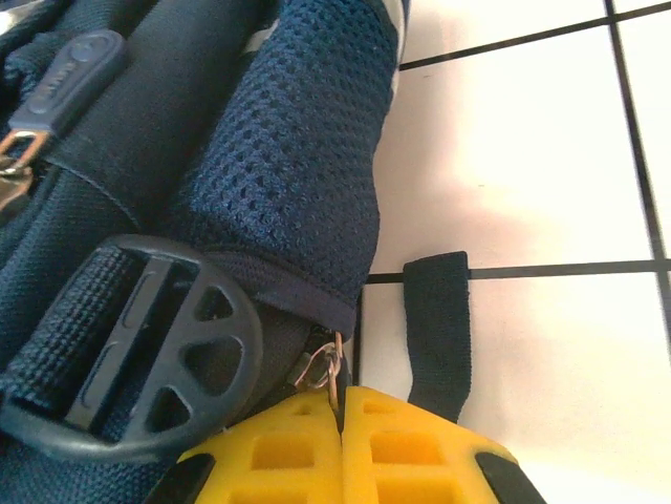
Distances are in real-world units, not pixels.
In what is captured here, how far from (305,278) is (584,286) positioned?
0.097 meters

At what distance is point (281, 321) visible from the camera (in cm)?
9.1

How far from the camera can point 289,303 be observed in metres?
0.090

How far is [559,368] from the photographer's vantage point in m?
0.130

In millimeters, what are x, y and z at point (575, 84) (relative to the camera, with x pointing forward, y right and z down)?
(156, 91, -65)

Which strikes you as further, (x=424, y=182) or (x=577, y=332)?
(x=424, y=182)

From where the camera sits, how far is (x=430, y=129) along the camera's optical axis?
173 mm

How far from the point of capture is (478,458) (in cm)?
6.1

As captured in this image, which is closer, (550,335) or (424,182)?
(550,335)

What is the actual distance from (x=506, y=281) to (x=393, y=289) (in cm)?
4.0

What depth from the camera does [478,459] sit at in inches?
2.38

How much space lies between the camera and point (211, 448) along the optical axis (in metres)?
0.064

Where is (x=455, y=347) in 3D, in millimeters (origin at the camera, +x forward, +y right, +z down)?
(141, 41, 31)

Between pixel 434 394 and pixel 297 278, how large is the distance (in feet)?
0.245

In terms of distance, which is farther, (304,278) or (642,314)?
(642,314)

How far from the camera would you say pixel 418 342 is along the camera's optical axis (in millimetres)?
146

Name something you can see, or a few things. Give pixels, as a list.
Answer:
- black plastic buckle (126,347)
- mesh pocket (304,158)
